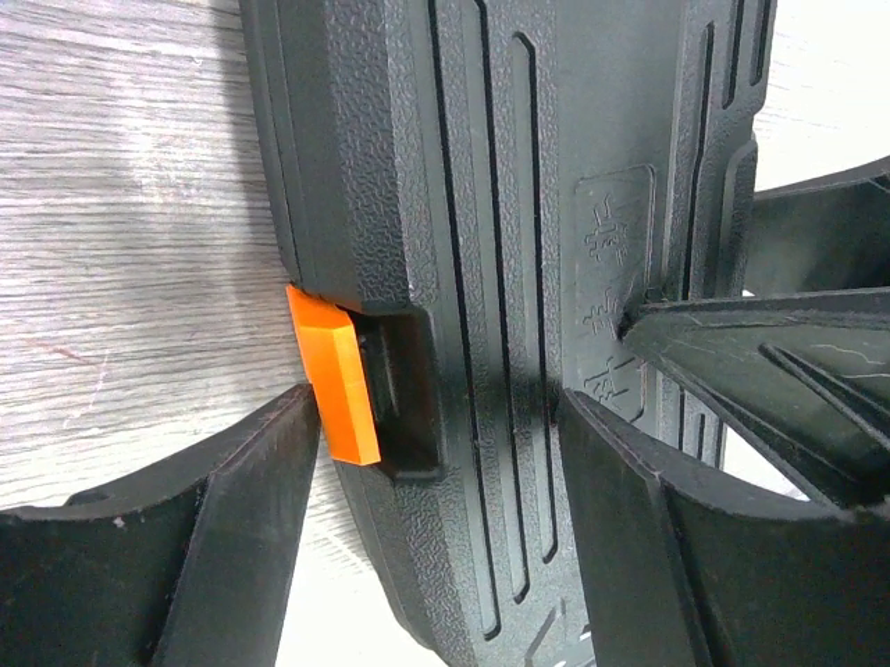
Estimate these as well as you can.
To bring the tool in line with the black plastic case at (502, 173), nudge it right.
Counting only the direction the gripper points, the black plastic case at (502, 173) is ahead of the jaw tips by 2.2 cm.
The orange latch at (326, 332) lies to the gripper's left.
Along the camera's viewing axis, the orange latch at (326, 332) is 11.9 cm out.
